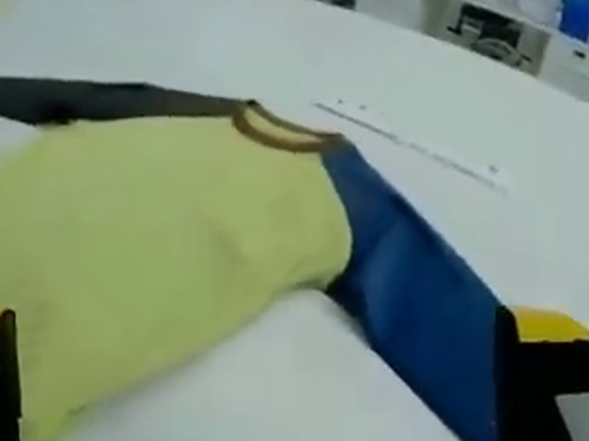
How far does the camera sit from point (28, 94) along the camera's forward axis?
0.443 m

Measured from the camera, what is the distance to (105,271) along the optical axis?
27.9cm

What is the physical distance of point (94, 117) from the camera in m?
0.423

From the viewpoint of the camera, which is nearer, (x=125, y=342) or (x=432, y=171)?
(x=125, y=342)

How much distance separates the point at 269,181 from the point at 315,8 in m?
0.789

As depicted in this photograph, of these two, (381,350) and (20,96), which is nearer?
(381,350)

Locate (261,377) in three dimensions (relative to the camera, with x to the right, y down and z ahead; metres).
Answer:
(-0.019, 0.100, 0.247)

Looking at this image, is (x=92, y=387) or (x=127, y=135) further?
(x=127, y=135)

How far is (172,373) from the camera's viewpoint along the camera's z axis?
23.6cm

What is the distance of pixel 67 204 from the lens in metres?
0.319

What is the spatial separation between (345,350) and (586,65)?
2.257m

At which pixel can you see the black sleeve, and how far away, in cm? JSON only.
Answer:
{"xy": [78, 98], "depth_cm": 45.2}

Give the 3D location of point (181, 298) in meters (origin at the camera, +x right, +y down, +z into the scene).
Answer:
(-0.077, 0.056, 0.277)

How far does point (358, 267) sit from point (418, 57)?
0.631 metres

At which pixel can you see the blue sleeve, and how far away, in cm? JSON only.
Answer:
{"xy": [428, 300], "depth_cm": 31.1}

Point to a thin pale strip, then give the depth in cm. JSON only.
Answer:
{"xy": [409, 142], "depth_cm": 50.2}

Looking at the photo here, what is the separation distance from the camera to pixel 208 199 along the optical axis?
36.0 cm

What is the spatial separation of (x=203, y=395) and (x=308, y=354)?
74mm

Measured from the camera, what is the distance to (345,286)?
31.0 cm

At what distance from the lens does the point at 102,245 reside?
295 millimetres
